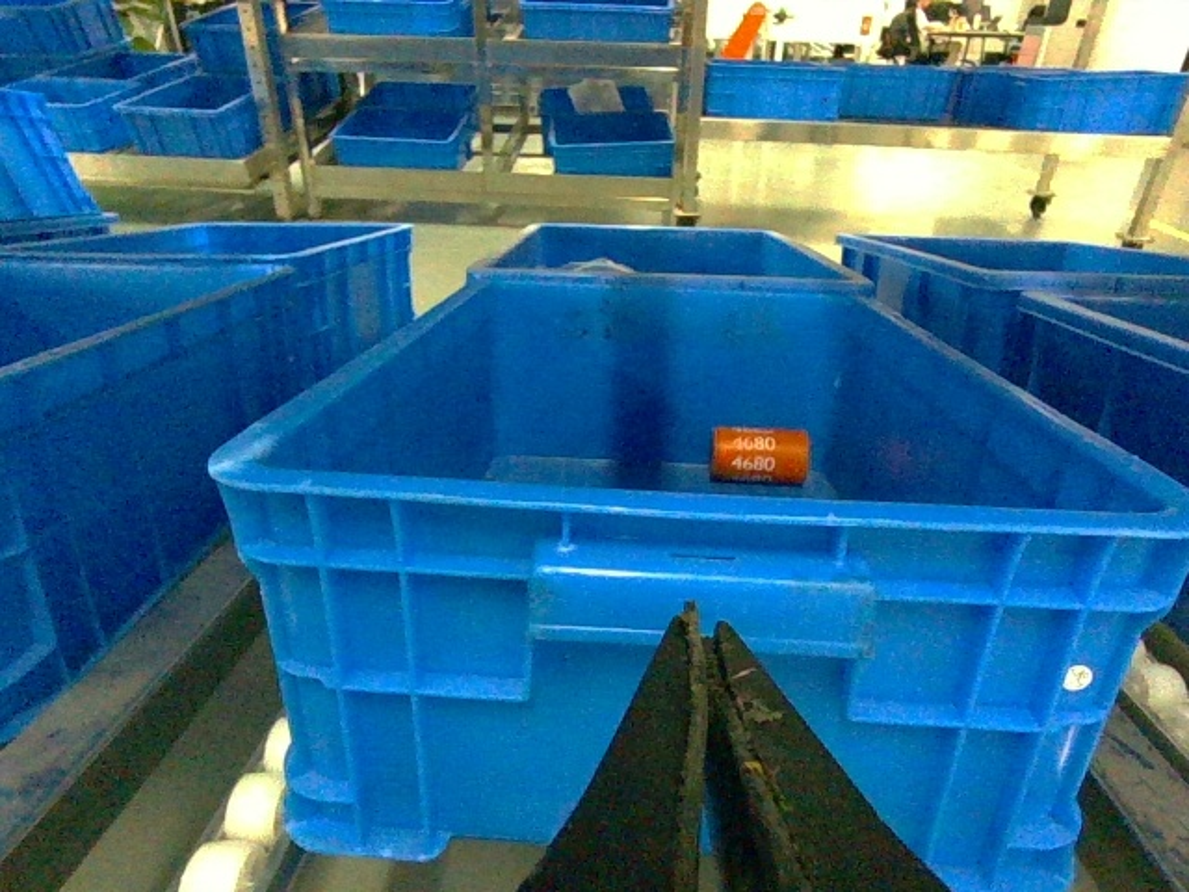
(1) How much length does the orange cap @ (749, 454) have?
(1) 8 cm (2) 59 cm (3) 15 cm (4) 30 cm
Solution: 1
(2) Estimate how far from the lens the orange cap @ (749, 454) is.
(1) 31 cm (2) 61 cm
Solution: 2
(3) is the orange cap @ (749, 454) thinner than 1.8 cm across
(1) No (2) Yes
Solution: 1
